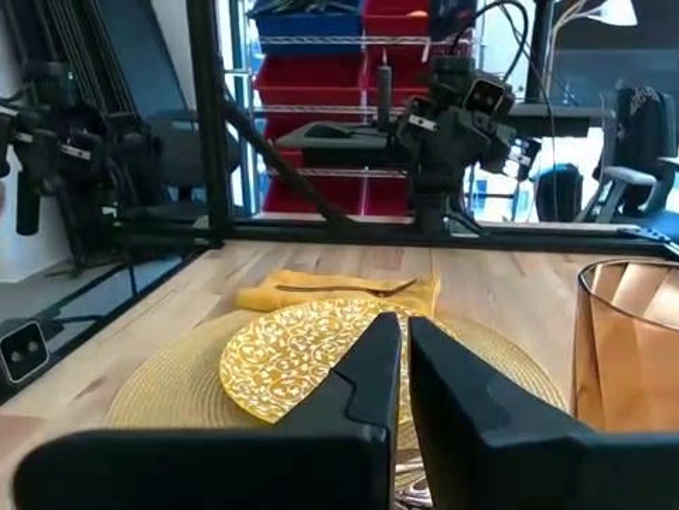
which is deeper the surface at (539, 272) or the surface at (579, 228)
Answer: the surface at (579, 228)
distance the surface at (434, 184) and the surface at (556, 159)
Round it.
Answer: 111 in
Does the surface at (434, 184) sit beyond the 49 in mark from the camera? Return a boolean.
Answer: false
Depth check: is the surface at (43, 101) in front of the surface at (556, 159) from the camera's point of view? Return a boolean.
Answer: true
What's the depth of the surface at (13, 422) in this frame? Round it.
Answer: 14 in
